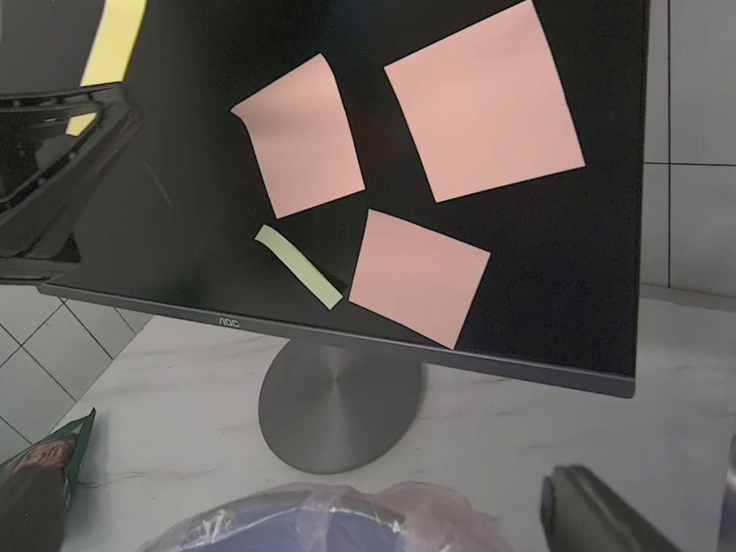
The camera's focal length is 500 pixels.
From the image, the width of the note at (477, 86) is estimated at 8 cm.
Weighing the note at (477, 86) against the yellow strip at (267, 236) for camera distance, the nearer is the note.
